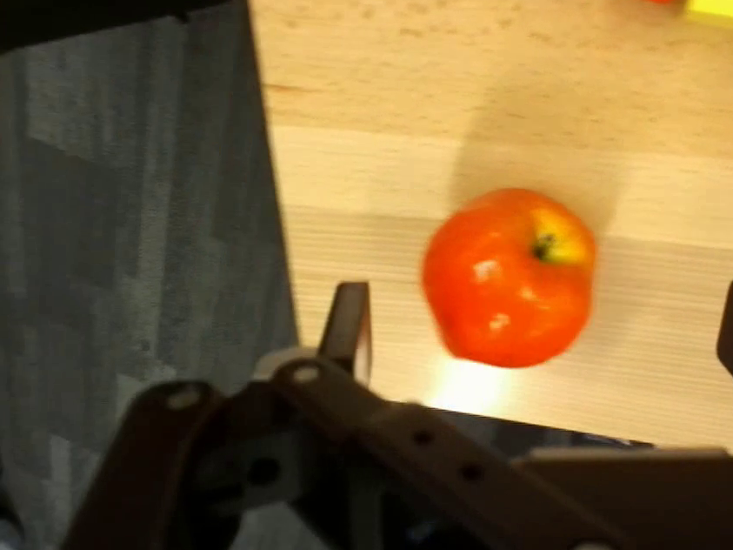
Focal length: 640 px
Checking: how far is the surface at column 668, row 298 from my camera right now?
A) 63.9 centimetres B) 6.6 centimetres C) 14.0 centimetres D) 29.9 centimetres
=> D)
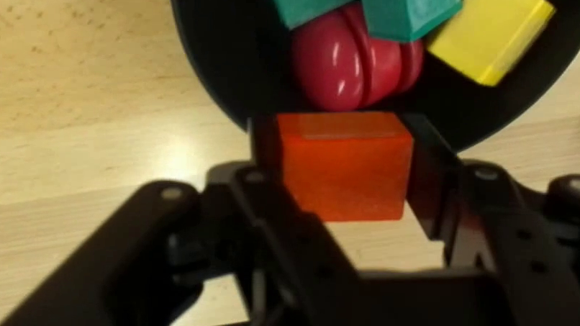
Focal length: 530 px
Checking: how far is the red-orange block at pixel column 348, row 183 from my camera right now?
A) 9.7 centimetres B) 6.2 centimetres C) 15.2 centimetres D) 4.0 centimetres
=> C)
